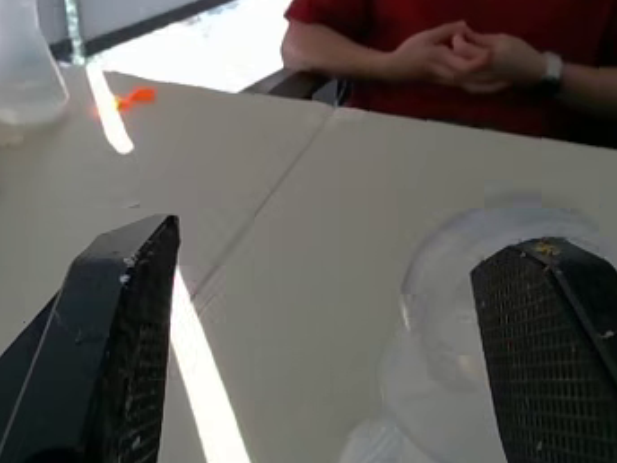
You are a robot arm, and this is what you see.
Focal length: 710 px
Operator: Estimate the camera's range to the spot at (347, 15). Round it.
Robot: 120 centimeters
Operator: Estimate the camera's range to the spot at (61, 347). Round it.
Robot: 7 centimeters
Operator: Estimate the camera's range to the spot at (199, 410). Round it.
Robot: 41 centimeters
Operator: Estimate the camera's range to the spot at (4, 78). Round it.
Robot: 71 centimeters
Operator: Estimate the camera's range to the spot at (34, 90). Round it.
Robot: 73 centimeters
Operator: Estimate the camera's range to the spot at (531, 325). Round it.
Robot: 9 centimeters
